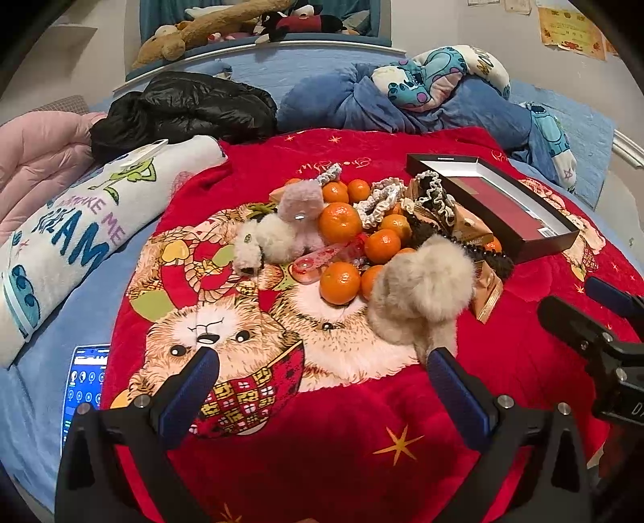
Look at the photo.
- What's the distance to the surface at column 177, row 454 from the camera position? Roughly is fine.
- 11 cm
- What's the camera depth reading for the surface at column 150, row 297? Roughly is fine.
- 19 cm
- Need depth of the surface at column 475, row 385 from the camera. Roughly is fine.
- 7 cm
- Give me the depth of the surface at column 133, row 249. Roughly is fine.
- 29 cm
